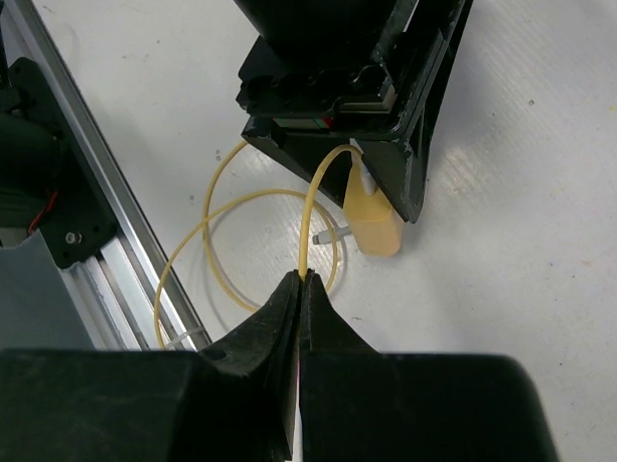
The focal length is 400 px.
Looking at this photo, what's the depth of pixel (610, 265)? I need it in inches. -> Looks like 8.9 inches.
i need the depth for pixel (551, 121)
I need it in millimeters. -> Close to 239 millimeters.
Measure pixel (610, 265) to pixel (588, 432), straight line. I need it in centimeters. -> Approximately 9.9 centimeters.
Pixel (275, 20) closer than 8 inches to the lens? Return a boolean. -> true
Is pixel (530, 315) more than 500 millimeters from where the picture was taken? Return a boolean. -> false
